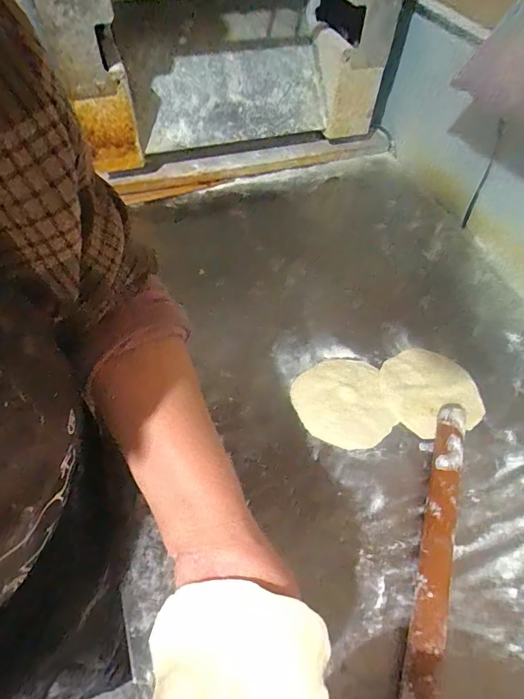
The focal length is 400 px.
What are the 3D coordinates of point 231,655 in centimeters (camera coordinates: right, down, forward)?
(-1.8, 18.3, 24.2)

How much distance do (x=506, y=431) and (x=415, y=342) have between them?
0.144 metres

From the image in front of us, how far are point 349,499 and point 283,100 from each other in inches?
24.35

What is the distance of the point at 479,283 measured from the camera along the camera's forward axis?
23.34 inches

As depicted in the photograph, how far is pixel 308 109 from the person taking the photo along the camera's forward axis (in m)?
0.681

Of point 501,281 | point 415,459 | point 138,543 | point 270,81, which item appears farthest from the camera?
point 270,81

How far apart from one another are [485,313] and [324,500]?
0.350m

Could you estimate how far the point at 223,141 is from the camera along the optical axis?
2.158 feet

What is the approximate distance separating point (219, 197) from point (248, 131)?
11.4 centimetres

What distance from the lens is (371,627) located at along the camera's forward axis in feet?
1.108

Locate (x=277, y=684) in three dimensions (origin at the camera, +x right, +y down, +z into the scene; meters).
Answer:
(0.009, 0.196, 0.236)

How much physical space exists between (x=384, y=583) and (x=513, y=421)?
0.779 ft

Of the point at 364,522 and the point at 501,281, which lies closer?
the point at 364,522

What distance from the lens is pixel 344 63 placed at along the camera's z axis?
0.619m

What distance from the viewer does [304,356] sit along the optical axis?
1.653 ft

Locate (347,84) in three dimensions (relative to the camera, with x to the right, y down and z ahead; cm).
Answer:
(14.0, -43.3, 66.1)

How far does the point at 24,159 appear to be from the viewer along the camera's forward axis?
15.6 cm

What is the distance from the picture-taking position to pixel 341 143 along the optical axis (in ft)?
2.451

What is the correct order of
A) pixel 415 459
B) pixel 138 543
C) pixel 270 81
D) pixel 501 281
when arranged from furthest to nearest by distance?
pixel 270 81
pixel 501 281
pixel 415 459
pixel 138 543

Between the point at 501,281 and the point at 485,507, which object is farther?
the point at 501,281

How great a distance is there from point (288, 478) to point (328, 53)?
2.071ft

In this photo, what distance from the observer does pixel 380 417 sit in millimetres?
451
